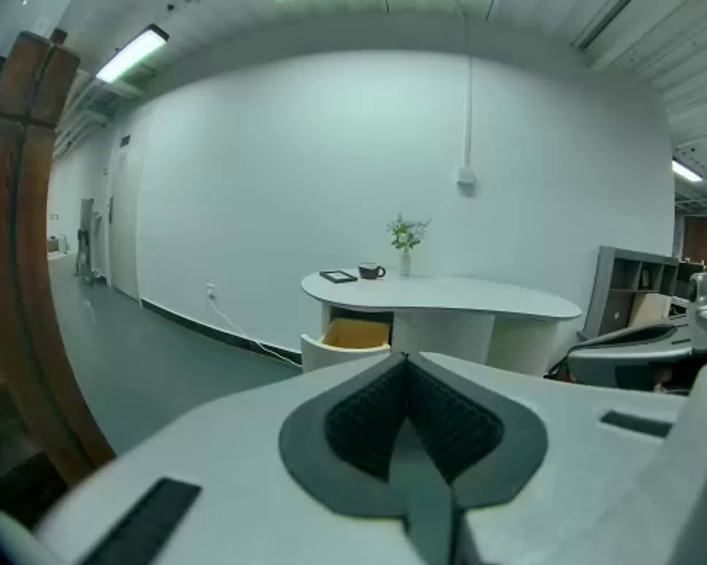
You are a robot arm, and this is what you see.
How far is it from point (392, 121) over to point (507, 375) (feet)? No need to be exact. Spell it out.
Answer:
Five feet.
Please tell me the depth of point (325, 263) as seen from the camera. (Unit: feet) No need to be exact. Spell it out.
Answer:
Four feet.
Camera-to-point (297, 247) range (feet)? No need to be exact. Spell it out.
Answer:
Five feet.
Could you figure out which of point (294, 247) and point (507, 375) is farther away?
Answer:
Point (294, 247).
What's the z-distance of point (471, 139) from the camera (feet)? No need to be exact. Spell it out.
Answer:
Three feet.
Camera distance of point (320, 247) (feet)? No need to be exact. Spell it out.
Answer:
Four feet.
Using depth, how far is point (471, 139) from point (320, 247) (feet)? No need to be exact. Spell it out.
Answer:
Four feet.
